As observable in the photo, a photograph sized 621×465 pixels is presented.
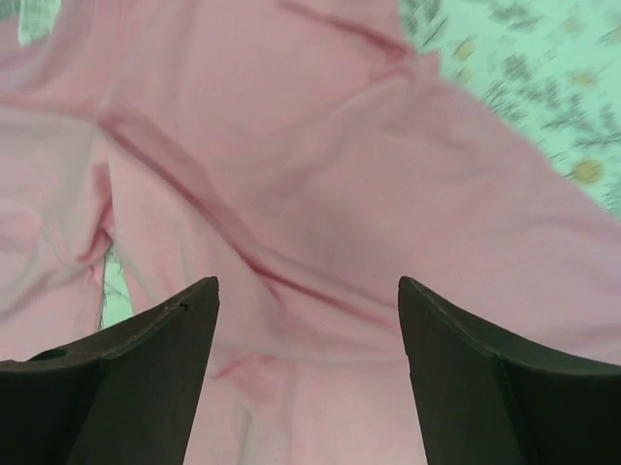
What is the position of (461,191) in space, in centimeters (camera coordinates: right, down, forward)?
(11.2, -3.4, 28.3)

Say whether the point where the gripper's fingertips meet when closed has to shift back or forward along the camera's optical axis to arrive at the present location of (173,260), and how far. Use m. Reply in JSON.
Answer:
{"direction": "forward", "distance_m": 0.105}

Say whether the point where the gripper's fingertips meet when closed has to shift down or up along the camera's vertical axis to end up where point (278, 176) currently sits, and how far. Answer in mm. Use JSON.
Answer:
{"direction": "up", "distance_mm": 64}

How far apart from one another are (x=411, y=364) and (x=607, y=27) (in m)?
0.298

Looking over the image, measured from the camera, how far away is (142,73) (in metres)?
0.281

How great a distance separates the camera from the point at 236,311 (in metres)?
0.282

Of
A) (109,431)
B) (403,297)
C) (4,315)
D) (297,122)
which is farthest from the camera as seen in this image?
(4,315)

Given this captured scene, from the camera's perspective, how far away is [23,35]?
0.279m

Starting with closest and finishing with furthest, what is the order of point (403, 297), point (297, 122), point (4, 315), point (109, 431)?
1. point (109, 431)
2. point (403, 297)
3. point (297, 122)
4. point (4, 315)

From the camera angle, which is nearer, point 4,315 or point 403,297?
point 403,297

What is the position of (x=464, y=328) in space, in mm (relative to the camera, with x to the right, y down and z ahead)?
(38, 23, 93)

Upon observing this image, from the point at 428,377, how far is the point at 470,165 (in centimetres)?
21.2

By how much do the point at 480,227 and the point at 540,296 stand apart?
72 mm

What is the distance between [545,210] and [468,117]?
91 millimetres

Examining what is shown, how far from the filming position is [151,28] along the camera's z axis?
0.905 ft

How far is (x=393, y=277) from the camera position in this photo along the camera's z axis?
28.8 centimetres

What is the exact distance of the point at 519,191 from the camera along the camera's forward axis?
0.282m

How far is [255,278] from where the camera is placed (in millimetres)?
290

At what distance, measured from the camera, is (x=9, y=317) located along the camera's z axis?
300 mm

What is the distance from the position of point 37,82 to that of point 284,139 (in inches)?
7.49

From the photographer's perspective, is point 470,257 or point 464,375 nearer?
point 464,375

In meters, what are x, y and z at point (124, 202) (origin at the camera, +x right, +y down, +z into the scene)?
(-0.119, -0.022, 0.242)

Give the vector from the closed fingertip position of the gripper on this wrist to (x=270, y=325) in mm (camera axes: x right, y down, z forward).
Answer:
(-30, 49, 145)

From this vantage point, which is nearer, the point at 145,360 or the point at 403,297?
the point at 145,360

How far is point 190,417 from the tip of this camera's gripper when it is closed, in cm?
6.1

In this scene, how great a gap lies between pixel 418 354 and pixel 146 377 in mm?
81

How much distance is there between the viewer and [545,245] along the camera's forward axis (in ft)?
0.937
